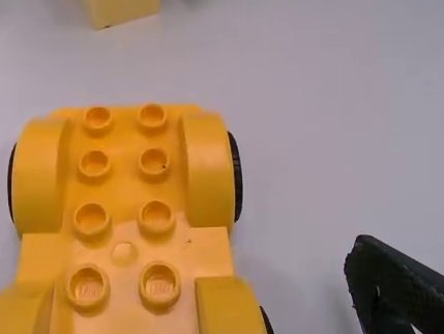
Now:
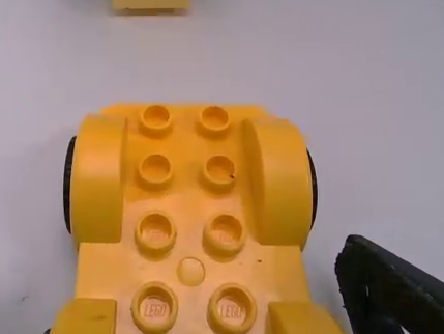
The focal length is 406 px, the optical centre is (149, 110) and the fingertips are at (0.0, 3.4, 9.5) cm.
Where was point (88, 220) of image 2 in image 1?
[28, 213]
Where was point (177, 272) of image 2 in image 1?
[111, 255]
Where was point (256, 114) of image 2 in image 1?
[192, 111]
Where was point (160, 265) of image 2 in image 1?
[96, 250]
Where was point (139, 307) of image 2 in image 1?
[74, 288]
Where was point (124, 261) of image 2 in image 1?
[63, 249]
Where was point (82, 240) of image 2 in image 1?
[24, 231]
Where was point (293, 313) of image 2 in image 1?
[213, 286]
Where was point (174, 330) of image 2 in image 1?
[106, 308]
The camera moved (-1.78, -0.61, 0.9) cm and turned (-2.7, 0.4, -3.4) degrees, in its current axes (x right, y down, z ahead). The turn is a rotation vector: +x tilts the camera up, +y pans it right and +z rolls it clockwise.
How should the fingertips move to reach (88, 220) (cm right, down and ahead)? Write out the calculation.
In image 1: (28, 213)
Lens distortion: small
With the camera's turn undone = (28, 213) rotated by (2.7, -0.4, 3.4) degrees = (21, 186)
Disparity in x = 21 - 88 = -67 px
Pixels from centre = 21 - 149 = -128 px
Depth = (focal length · move right - pixels from centre · move ahead) / disparity = (406 · (-1.78) - (-128) · 0.9) / (-67) = (-722.68 - (-115.2)) / (-67) = -607.48 / (-67) = 9.1 cm
Right of the camera = (x - centre x) · depth / focal length = (88 - 149) · 9.1 / 406 = -1.4 cm
Down from the camera = (y - centre y) · depth / focal length = (220 - 110) · 9.1 / 406 = 2.5 cm
From the fingertips = (right, down, depth) - fingertips = (-1.4, 2.5, 9.1) - (0.0, 3.4, 9.5) = (-1.4, -0.9, -0.4) cm
Would the fingertips close on that exact spot? maybe
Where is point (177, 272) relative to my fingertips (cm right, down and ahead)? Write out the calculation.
In image 1: (111, 255)
Lens distortion: small
With the camera's turn undone = (111, 255) rotated by (2.7, -0.4, 3.4) degrees = (101, 231)
Disparity in x = 101 - 177 = -76 px
Pixels from centre = 101 - 149 = -48 px
Depth = (focal length · move right - pixels from centre · move ahead) / disparity = (406 · (-1.78) - (-48) · 0.9) / (-76) = (-722.68 - (-43.2)) / (-76) = -679.48 / (-76) = 8.9 cm
Right of the camera = (x - centre x) · depth / focal length = (177 - 149) · 8.9 / 406 = 0.6 cm
Down from the camera = (y - centre y) · depth / focal length = (272 - 110) · 8.9 / 406 = 3.6 cm
From the fingertips = (right, down, depth) - fingertips = (0.6, 3.6, 8.9) - (0.0, 3.4, 9.5) = (0.6, 0.2, -0.6) cm
Would the fingertips close on that exact spot? yes
